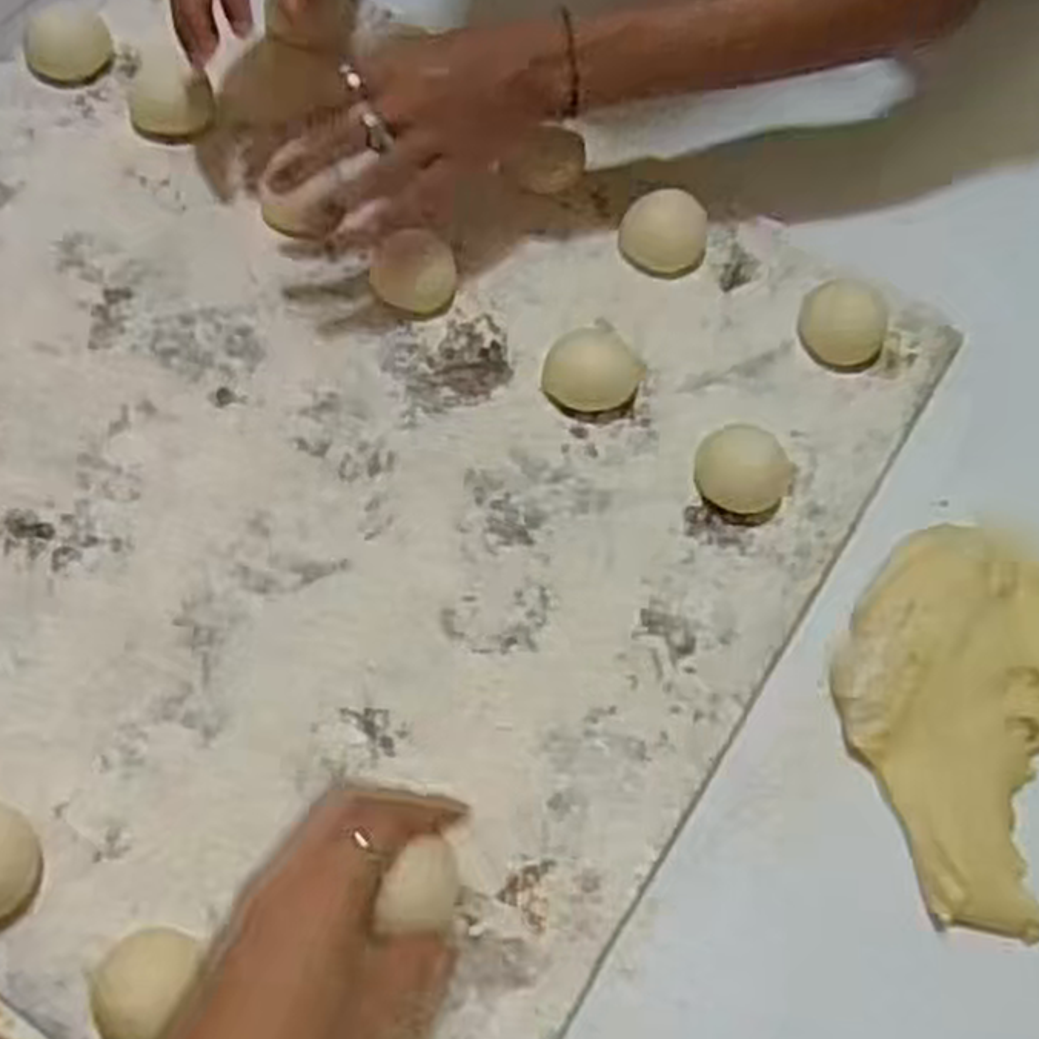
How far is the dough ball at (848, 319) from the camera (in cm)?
69.3
